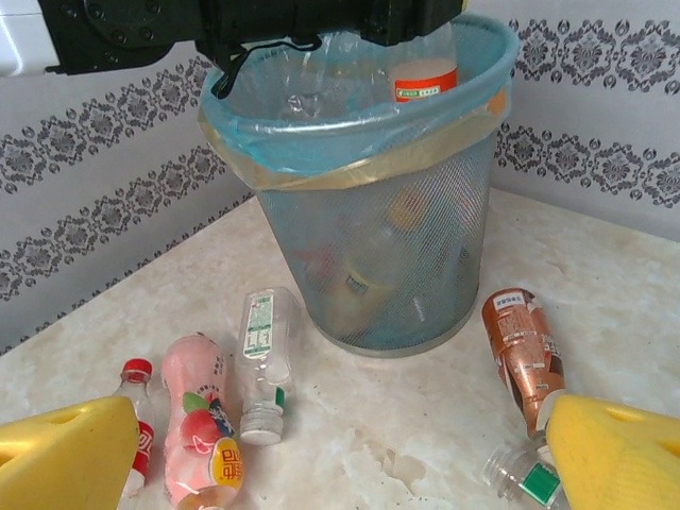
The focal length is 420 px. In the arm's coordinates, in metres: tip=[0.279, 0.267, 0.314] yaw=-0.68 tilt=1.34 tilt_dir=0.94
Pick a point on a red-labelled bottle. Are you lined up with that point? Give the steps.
Red-labelled bottle: pixel (135, 376)
Spot straight below the gripper: below the image
Offset right in the image: about -0.278 m
Offset up in the image: about 0.223 m
Image right, in the arm's axes = (cos(yaw), sin(yaw)) = (cos(-0.68), sin(-0.68)) = (0.778, -0.629)
Image up, in the arm's axes = (-sin(yaw), cos(yaw)) = (0.629, 0.778)
Move = offset right * image right + offset up * image up = -0.278 * (0.778, -0.629) + 0.223 * (0.629, 0.778) = (-0.076, 0.348) m
Target = tip + move = (0.279, 0.267) + (-0.076, 0.348) = (0.203, 0.615) m
Length of the move = sqrt((-0.076)^2 + 0.348^2) = 0.356 m
Lined up (within 0.02 m)? 0.356 >= 0.02, so no
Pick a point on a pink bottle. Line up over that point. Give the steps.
Pink bottle: pixel (204, 466)
Spot straight below the gripper: below the image
Offset right in the image: about -0.159 m
Offset up in the image: about 0.106 m
Image right, in the arm's axes = (cos(yaw), sin(yaw)) = (cos(-0.68), sin(-0.68)) = (0.778, -0.629)
Image up, in the arm's axes = (-sin(yaw), cos(yaw)) = (0.629, 0.778)
Move = offset right * image right + offset up * image up = -0.159 * (0.778, -0.629) + 0.106 * (0.629, 0.778) = (-0.057, 0.182) m
Target = tip + move = (0.279, 0.267) + (-0.057, 0.182) = (0.222, 0.449) m
Length of the move = sqrt((-0.057)^2 + 0.182^2) = 0.191 m
Lined up before the move (within 0.02 m)? 0.191 >= 0.02, so no
